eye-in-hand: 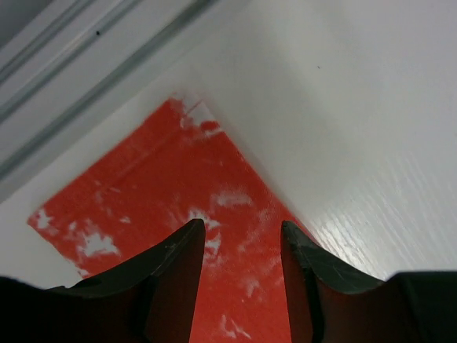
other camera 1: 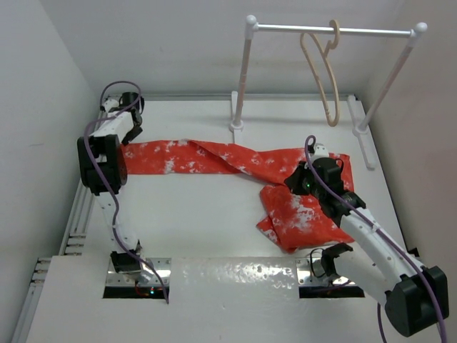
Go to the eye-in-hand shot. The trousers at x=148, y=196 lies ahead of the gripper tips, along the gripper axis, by 0.040m.
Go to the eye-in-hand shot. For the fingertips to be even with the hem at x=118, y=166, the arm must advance 0.054m.
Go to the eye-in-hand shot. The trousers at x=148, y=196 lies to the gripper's left.
